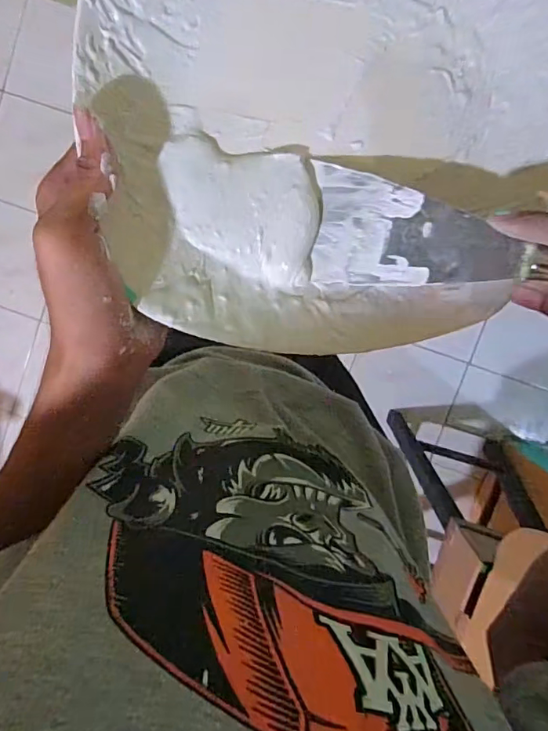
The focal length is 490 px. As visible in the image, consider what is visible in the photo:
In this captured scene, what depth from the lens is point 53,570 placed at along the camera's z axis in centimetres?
21.2

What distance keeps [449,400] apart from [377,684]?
51.42 inches

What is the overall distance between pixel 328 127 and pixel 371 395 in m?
1.222

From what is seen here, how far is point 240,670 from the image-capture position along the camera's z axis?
0.667 feet

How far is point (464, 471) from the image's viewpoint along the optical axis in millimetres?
1493

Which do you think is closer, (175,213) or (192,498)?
(175,213)

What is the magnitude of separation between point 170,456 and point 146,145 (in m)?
0.199

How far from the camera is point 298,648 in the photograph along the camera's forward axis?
226mm

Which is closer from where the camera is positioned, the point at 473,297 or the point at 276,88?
the point at 276,88

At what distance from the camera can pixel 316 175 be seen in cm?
24.3

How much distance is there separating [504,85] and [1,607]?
1.083 ft

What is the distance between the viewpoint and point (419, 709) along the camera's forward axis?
0.755ft

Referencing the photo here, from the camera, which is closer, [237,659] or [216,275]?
[237,659]

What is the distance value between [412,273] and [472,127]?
88 mm

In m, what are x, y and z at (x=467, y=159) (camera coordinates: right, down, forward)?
(0.102, -0.110, 0.257)

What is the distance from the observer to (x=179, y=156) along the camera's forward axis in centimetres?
22.7

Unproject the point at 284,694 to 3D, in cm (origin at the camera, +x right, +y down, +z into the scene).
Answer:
(0.3, 12.3, 20.4)

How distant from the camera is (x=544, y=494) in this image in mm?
1146

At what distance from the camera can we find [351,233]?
0.245 meters

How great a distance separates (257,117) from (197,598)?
0.226m

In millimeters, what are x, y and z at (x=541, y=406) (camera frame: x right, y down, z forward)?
(742, 101, 1463)

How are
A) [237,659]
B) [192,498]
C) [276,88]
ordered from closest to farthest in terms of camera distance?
1. [237,659]
2. [276,88]
3. [192,498]

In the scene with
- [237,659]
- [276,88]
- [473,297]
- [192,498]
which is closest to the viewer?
[237,659]
